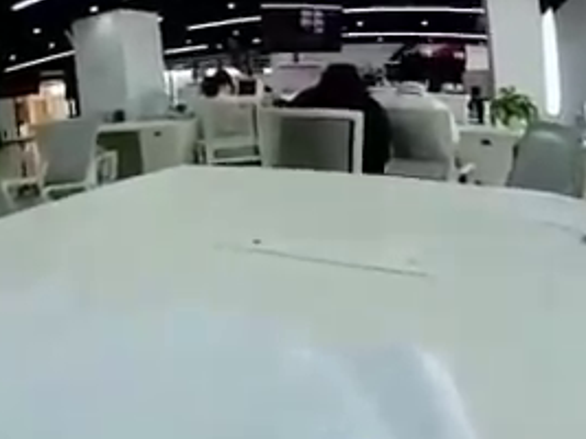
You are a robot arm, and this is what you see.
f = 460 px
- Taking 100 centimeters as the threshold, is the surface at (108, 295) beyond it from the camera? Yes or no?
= no
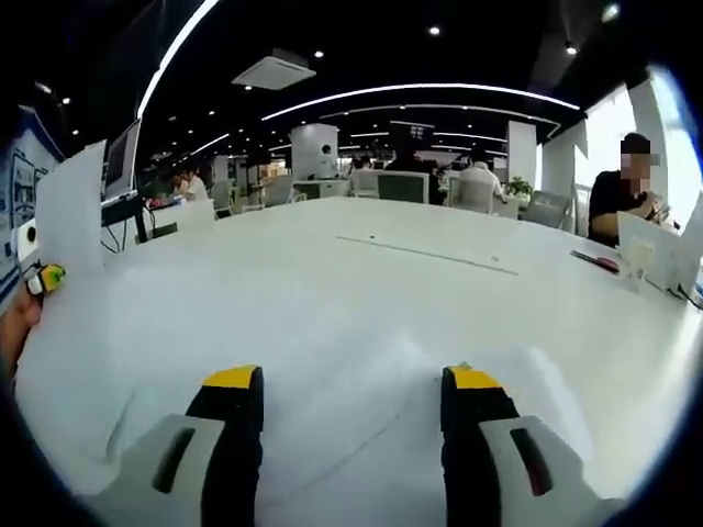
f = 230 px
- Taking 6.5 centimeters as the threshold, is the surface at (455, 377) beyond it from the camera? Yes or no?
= yes
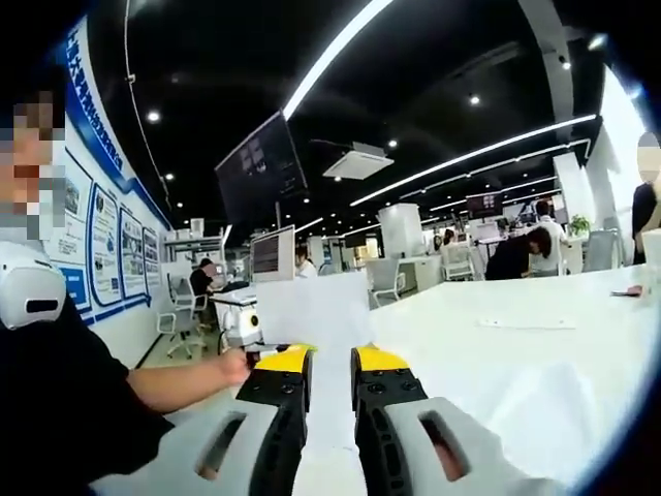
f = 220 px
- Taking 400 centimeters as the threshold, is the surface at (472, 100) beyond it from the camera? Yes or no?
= no
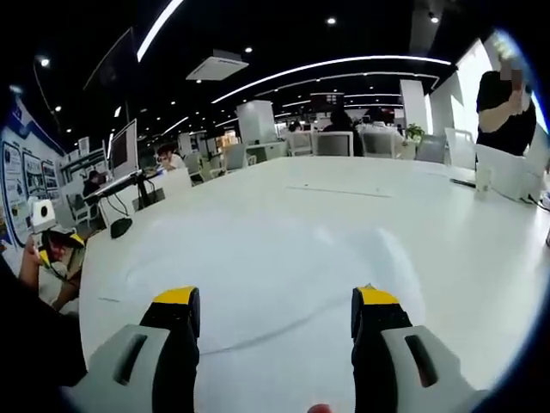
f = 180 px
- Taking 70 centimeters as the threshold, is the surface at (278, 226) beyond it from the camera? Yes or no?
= no
